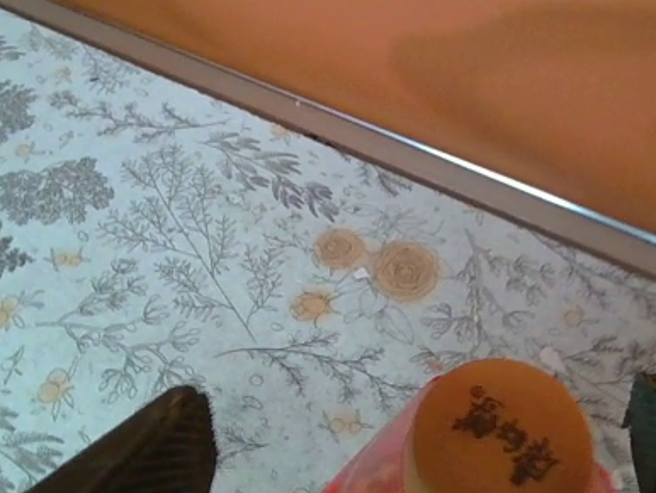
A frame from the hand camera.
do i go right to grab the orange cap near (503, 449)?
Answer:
yes
